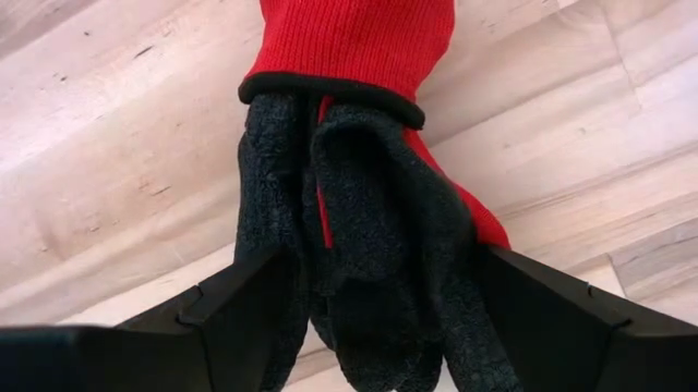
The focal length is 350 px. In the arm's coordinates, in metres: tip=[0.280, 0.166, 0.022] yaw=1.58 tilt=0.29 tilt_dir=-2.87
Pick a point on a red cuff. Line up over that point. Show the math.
Red cuff: pixel (349, 44)
Spot straight below the gripper: (384, 260)
Error right in the image ~ -0.009 m
Error up in the image ~ 0.062 m
Image right, in the arm's axes = (cos(yaw), sin(yaw)) = (cos(1.58), sin(1.58)) = (-0.009, 1.000)
Image up, in the arm's axes = (-sin(yaw), cos(yaw)) = (-1.000, -0.009)
Move = error right * image right + error up * image up = -0.009 * (-0.009, 1.000) + 0.062 * (-1.000, -0.009) = (-0.062, -0.010) m
Goal = tip + move = (0.280, 0.166) + (-0.062, -0.010) = (0.218, 0.156) m
Length of the move = sqrt((-0.062)**2 + (-0.010)**2) = 0.063 m
Lined up to begin with (within 0.02 m)? 0.063 >= 0.02, so no
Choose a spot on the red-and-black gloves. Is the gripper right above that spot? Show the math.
Red-and-black gloves: pixel (360, 162)
Spot straight below the gripper: (384, 260)
Error right in the image ~ -0.007 m
Error up in the image ~ 0.030 m
Image right, in the arm's axes = (cos(yaw), sin(yaw)) = (cos(1.58), sin(1.58)) = (-0.009, 1.000)
Image up, in the arm's axes = (-sin(yaw), cos(yaw)) = (-1.000, -0.009)
Move = error right * image right + error up * image up = -0.007 * (-0.009, 1.000) + 0.030 * (-1.000, -0.009) = (-0.030, -0.007) m
Goal = tip + move = (0.280, 0.166) + (-0.030, -0.007) = (0.250, 0.159) m
Length of the move = sqrt((-0.030)**2 + (-0.007)**2) = 0.031 m
Lined up (within 0.02 m)? 0.031 >= 0.02, so no
